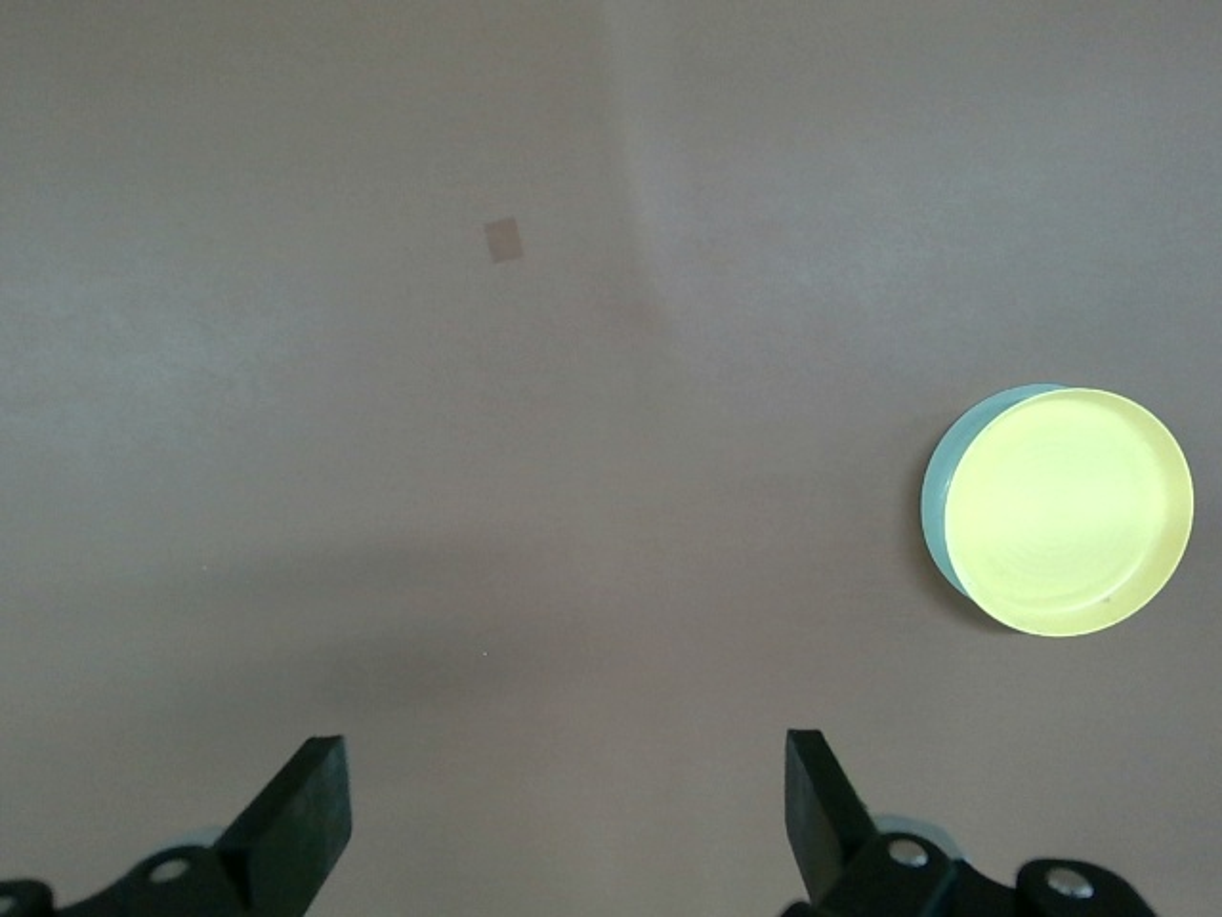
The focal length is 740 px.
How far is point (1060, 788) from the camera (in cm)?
59.9
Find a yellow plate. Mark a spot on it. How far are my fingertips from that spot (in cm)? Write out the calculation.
Where the fingertips would meet: pixel (570, 746), depth: about 16.4 cm
Yellow plate: pixel (1072, 491), depth: about 55.0 cm
Forward = object depth - fingertip depth = 55.0 - 16.4 = 38.6 cm
Right of the fingertips: about 35.1 cm
Down from the fingertips: about -4.3 cm
Total distance = sqrt(forward^2 + right^2 + down^2) = sqrt(38.6^2 + 35.1^2 + (-4.3)^2) = 52.3 cm
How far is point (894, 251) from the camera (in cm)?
55.2
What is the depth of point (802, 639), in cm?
58.3
